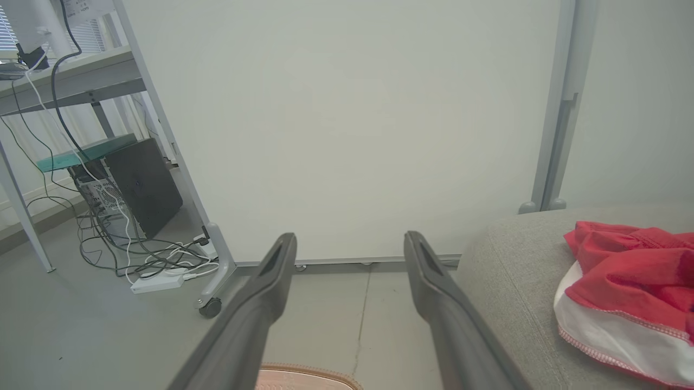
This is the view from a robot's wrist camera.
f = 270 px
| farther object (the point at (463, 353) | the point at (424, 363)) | The point at (424, 363). |
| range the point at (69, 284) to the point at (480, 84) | 168.5 centimeters. |
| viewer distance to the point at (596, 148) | 62.4 centimeters. |
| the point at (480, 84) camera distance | 59.6 centimeters. |
